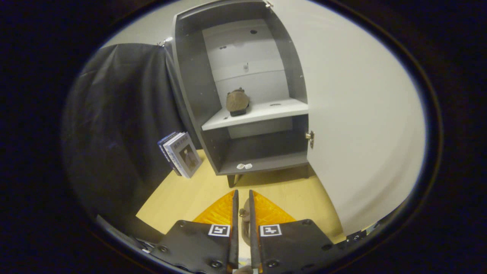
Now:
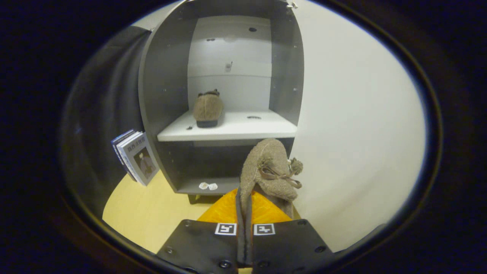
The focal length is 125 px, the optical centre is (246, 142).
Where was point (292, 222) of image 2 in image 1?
on the gripper
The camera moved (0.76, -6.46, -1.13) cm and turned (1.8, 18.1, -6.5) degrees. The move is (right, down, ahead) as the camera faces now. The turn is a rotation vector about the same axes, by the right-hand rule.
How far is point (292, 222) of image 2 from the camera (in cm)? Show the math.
Same point in image 1: it moves with the camera, so can't triangulate
Estimated depth ≈ 6.3 cm
